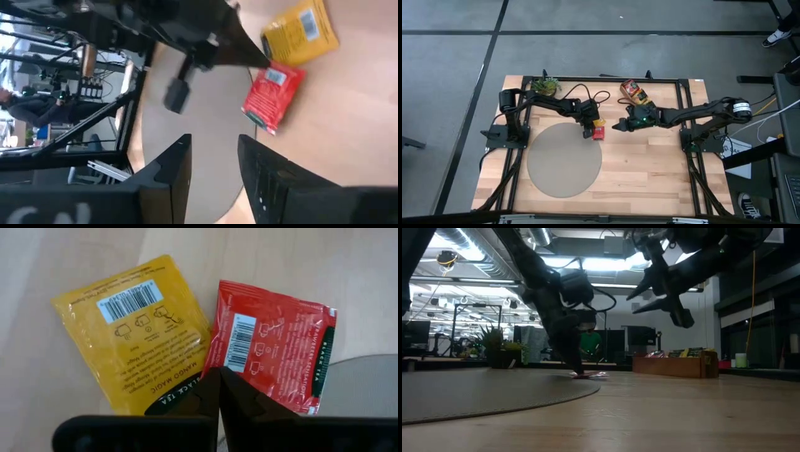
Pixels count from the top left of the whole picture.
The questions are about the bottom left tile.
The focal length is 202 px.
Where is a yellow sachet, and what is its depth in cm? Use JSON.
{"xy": [134, 326], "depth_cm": 10.1}
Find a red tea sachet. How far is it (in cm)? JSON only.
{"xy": [273, 355], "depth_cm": 11.4}
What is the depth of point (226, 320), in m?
0.11
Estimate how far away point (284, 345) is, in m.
0.12
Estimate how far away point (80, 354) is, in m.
0.10
